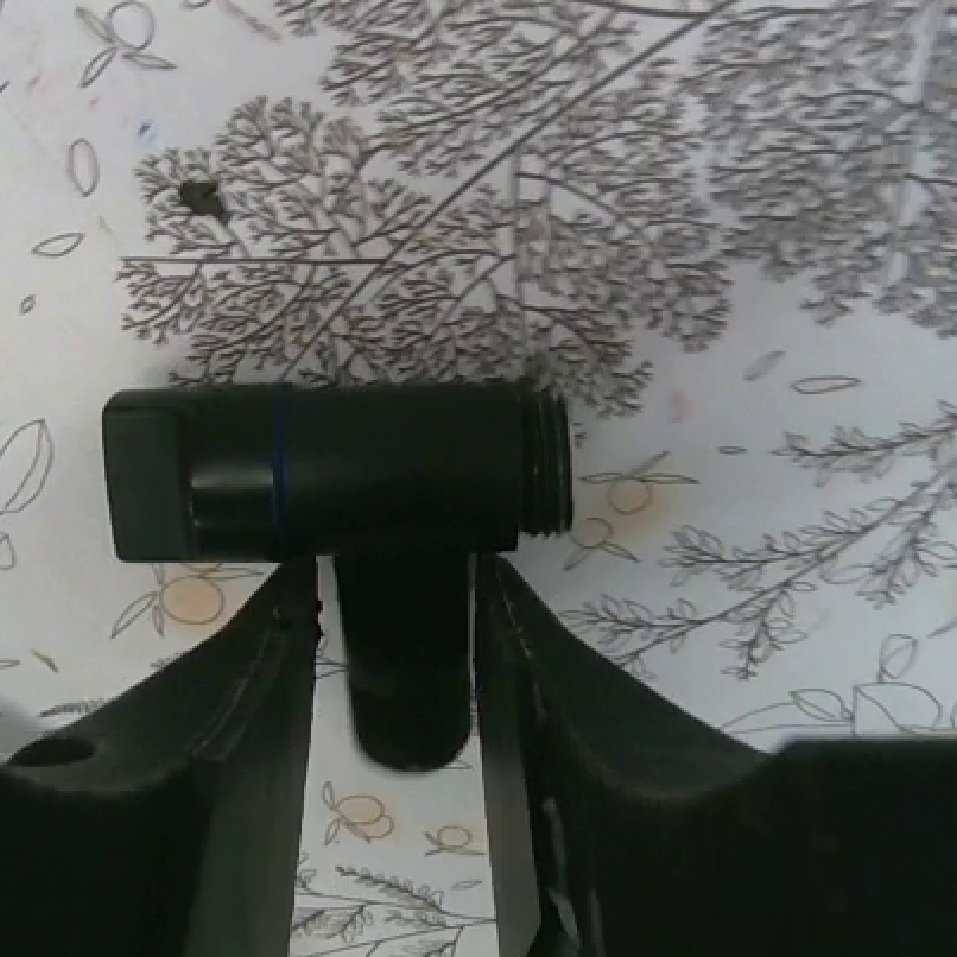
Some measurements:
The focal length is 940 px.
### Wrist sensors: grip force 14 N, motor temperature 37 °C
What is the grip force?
The grip force is 14 N.

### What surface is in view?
It is a white surface printed with line drawings of branches, leaves and round orange fruit.

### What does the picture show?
A black T-shaped fitting sits between two dark gripper fingers above a white surface printed with plant drawings.

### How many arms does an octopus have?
Eight arms.

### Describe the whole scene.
Two dark gripper fingers reach in from the bottom, on either side of the stem of a black T-shaped part with a threaded right end. Behind it is a white surface covered in botanical line drawings, with a few pale orange fruits and a small dark spot near the upper left.

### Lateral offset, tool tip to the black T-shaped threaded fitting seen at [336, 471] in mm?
left 8

